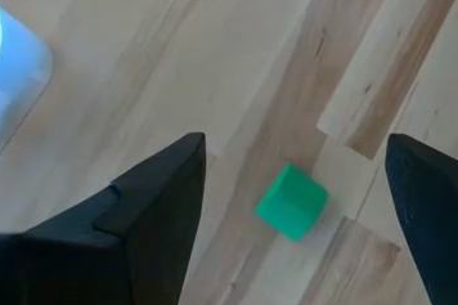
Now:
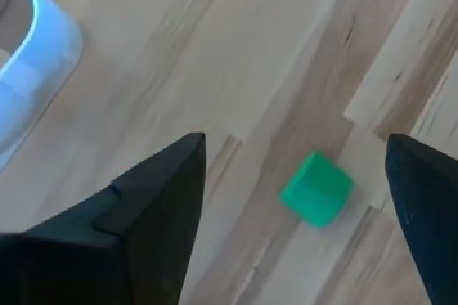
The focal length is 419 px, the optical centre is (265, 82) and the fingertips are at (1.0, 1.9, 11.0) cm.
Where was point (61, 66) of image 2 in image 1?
[30, 86]
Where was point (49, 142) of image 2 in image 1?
[19, 164]
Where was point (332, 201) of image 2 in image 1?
[307, 213]
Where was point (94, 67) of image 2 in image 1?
[65, 86]
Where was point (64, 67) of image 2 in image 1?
[34, 87]
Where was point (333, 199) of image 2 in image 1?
[308, 211]
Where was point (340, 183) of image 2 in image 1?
[314, 195]
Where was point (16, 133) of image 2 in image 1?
out of view
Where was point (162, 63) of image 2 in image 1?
[135, 80]
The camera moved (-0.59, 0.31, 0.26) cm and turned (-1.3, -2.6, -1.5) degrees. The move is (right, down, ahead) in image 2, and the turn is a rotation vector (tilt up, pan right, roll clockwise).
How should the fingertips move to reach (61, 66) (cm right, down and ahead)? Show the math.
In image 1: (30, 86)
Lens distortion: small
With the camera's turn undone = (30, 86) rotated by (1.3, 2.6, 1.5) degrees = (54, 71)
Parallax in x = 54 - 61 = -7 px, too small to triangulate
Estimated depth ≈ 25.7 cm
Right of the camera = (x - centre x) * depth / focal length = (61 - 265) * 25.7 / 419 = -12.5 cm
Down from the camera = (y - centre y) * depth / focal length = (66 - 82) * 25.7 / 419 = -1.0 cm
Offset = (right, down, depth) - fingertips = (-12.5, -1.0, 25.7) - (1.0, 1.9, 11.0) = (-13.5, -2.9, 14.7) cm
Between the fingers? no
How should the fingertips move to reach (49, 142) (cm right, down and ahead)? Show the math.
In image 1: (19, 164)
Lens distortion: small
With the camera's turn undone = (19, 164) rotated by (1.3, 2.6, 1.5) degrees = (43, 146)
Parallax in x = 43 - 49 = -6 px, too small to triangulate
Estimated depth ≈ 26.3 cm
Right of the camera = (x - centre x) * depth / focal length = (49 - 265) * 26.3 / 419 = -13.6 cm
Down from the camera = (y - centre y) * depth / focal length = (142 - 82) * 26.3 / 419 = 3.8 cm
Offset = (right, down, depth) - fingertips = (-13.6, 3.8, 26.3) - (1.0, 1.9, 11.0) = (-14.6, 1.9, 15.3) cm
Between the fingers? no
